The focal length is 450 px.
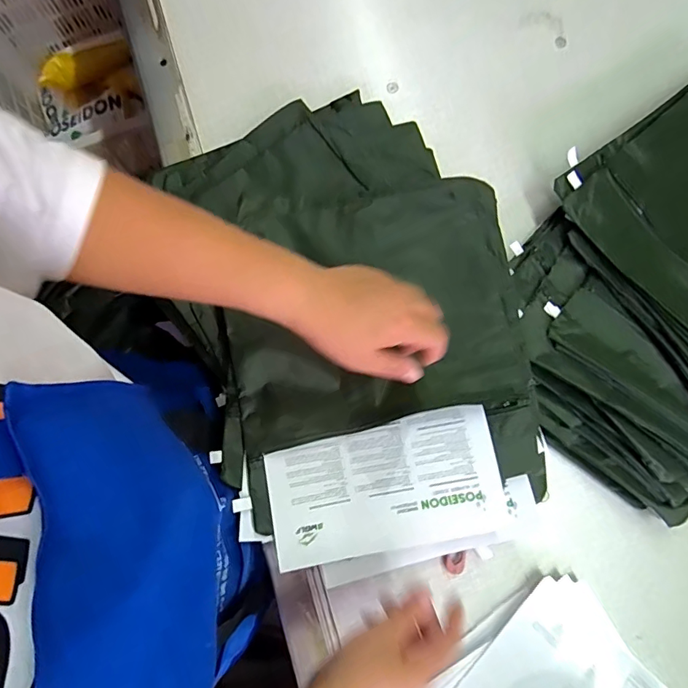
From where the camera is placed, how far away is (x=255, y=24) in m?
0.57

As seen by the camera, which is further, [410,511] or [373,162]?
[373,162]

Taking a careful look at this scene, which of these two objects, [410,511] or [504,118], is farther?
[504,118]

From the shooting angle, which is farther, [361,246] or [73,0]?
[73,0]

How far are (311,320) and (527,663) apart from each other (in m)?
0.40

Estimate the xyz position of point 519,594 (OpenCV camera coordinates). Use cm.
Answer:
(17.5, 25.1, 45.3)

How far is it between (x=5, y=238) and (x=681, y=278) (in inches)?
23.02

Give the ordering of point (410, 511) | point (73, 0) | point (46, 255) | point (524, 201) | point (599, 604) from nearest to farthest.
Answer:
1. point (46, 255)
2. point (410, 511)
3. point (599, 604)
4. point (524, 201)
5. point (73, 0)

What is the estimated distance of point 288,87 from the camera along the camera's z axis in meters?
0.54

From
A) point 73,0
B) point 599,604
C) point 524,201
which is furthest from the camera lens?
point 73,0

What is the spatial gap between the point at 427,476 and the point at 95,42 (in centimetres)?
144.0

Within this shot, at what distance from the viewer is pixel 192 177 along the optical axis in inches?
20.18

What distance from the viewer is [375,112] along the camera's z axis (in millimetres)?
527

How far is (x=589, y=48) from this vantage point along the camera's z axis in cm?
56.6

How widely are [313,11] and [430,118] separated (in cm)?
20.4

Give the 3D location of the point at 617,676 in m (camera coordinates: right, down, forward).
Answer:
(0.262, 0.319, 0.435)

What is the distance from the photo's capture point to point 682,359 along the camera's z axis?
46.3 centimetres

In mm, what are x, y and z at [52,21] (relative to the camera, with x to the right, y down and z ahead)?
(-813, -898, 1264)

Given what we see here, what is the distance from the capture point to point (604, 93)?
0.55 meters

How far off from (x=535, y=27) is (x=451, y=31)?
0.348 feet

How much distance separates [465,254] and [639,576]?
1.233ft

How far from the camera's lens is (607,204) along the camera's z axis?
478mm

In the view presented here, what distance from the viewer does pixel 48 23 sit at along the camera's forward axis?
1.26 metres
